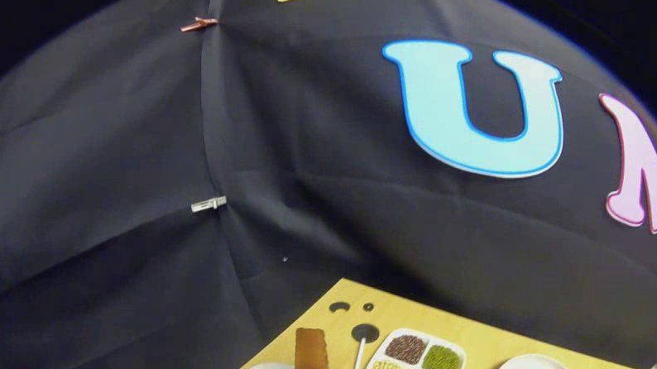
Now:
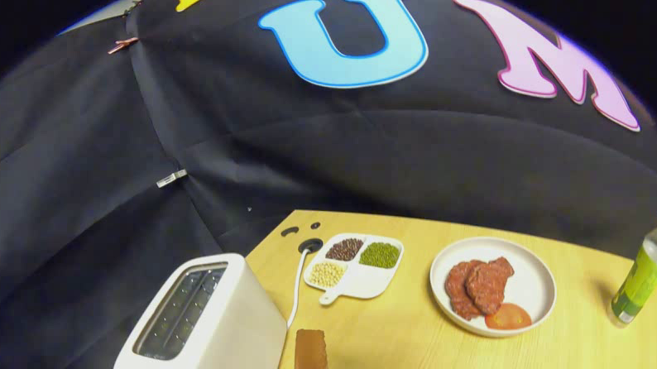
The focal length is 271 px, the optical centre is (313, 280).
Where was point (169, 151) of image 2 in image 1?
[213, 170]
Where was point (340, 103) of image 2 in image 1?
[443, 182]
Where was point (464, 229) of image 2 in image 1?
[512, 338]
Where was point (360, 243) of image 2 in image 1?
[422, 344]
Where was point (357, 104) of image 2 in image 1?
[462, 189]
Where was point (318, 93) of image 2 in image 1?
[423, 162]
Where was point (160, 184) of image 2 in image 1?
[194, 207]
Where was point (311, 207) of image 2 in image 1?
[359, 279]
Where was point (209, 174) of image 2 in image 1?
[253, 210]
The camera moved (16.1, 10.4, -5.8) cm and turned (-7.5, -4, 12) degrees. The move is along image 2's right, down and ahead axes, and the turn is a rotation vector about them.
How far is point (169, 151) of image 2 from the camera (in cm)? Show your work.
In image 1: (213, 170)
Lens distortion: too large to triangulate
Depth ≈ 70.0 cm
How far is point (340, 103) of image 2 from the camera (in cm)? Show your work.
In image 1: (443, 182)
Lens distortion: too large to triangulate
Depth ≈ 44.4 cm
